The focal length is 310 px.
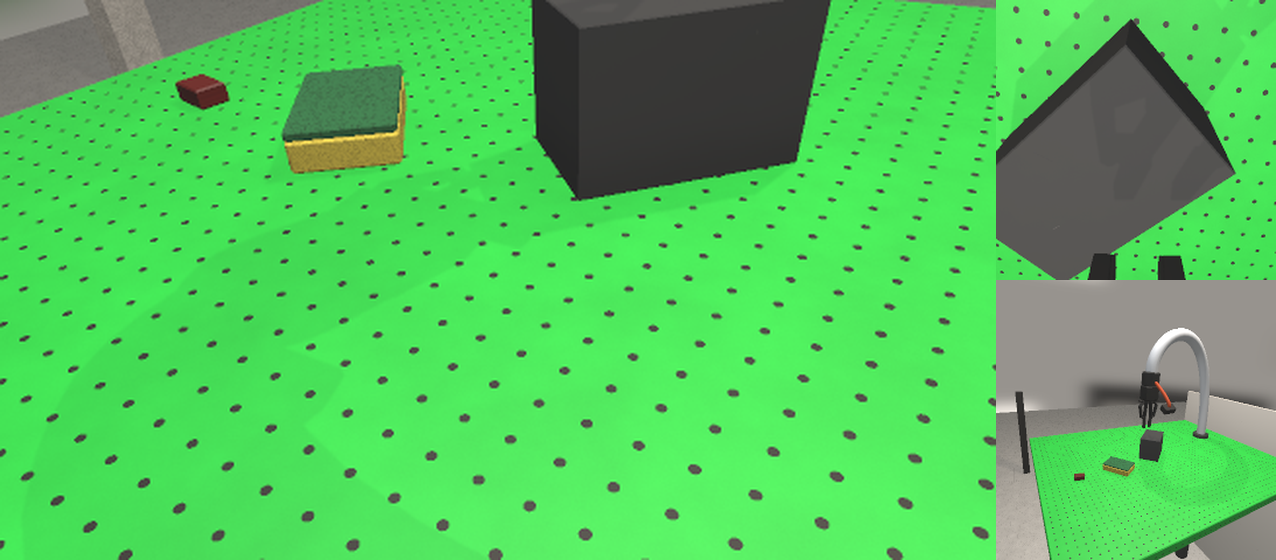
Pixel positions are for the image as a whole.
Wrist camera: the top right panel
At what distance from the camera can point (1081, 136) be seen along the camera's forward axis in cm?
15.1

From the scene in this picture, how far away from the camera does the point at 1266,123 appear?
249 millimetres

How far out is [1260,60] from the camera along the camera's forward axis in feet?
0.75

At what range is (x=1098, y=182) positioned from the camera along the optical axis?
6.43 inches

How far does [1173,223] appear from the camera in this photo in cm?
29.7

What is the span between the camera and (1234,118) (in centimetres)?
24.8

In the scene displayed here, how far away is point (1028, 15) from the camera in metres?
0.22

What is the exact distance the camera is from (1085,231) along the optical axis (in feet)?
0.59
